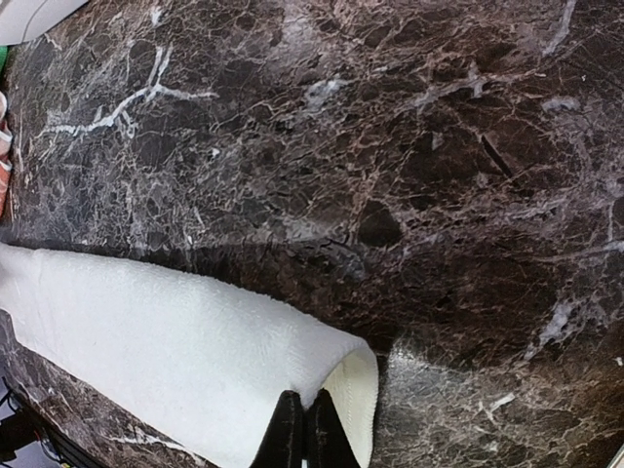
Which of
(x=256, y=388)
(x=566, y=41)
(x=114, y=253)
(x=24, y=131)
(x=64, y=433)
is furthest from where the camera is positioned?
(x=64, y=433)

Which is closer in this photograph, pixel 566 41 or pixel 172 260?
pixel 566 41

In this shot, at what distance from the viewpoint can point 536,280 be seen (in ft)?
0.318

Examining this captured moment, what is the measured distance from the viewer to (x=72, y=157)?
20.1cm

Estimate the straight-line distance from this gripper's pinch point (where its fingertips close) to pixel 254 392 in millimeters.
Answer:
41

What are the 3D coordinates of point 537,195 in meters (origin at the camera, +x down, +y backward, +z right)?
(-0.013, -0.093, 0.079)

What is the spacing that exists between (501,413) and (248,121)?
16.3 centimetres

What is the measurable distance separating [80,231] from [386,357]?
218mm

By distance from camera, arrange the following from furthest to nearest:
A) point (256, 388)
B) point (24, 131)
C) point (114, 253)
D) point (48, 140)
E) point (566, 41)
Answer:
point (24, 131)
point (48, 140)
point (114, 253)
point (256, 388)
point (566, 41)

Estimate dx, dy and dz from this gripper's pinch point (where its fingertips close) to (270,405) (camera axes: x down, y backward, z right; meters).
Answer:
(0.018, -0.031, -0.014)

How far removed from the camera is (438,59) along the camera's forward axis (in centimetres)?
10.0

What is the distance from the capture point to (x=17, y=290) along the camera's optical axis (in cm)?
27.2

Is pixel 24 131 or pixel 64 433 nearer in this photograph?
pixel 24 131

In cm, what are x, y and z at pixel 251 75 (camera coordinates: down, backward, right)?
(-6.8, -13.2, -2.2)

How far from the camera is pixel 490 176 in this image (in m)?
0.100

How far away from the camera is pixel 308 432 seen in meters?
0.076

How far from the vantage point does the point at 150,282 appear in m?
0.155

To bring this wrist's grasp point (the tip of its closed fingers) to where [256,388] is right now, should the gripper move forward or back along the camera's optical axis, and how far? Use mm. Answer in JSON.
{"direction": "forward", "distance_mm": 33}

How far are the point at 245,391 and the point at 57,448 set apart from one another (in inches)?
21.71

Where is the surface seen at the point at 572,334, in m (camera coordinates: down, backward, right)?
(0.037, -0.092, 0.100)

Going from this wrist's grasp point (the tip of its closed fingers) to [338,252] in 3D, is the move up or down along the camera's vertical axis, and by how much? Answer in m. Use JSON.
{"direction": "up", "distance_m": 0.045}

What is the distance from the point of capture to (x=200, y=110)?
0.145 meters

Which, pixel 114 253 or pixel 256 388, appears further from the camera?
pixel 114 253

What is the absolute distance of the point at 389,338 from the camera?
123 millimetres

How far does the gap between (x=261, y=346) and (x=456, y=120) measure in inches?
4.25

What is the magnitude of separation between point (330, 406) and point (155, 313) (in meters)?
0.111

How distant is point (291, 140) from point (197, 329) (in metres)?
0.090
